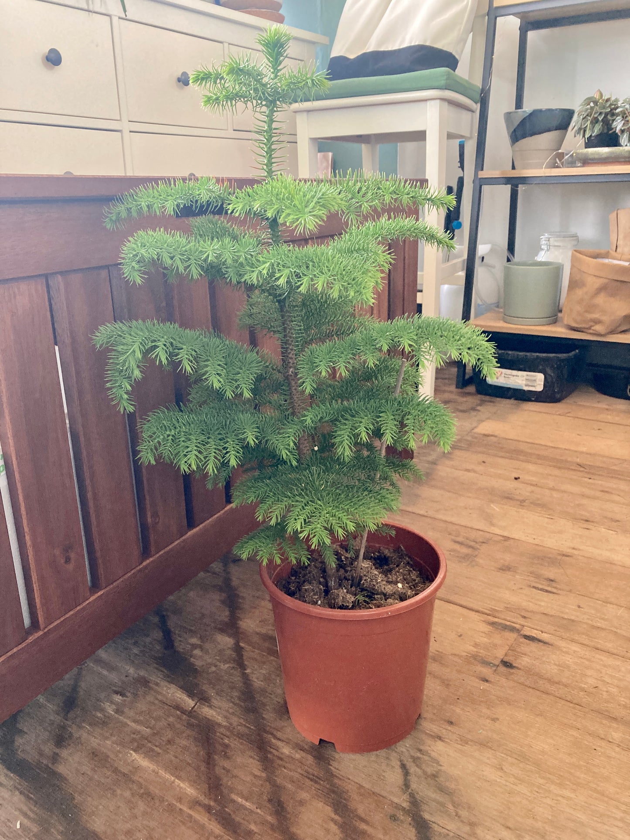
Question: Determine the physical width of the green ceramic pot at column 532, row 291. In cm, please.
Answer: About 12.6 cm.

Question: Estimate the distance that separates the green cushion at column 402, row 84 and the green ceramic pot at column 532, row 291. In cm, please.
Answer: It comes to 53.6 cm.

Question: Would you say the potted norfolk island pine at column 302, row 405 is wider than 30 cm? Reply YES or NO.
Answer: YES

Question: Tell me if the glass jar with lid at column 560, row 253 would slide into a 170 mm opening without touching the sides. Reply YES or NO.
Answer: YES

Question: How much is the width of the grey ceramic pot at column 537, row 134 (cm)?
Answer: I'd estimate 15.2 cm.

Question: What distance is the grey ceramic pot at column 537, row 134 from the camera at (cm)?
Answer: Roughly 199.3 cm from the viewpoint.

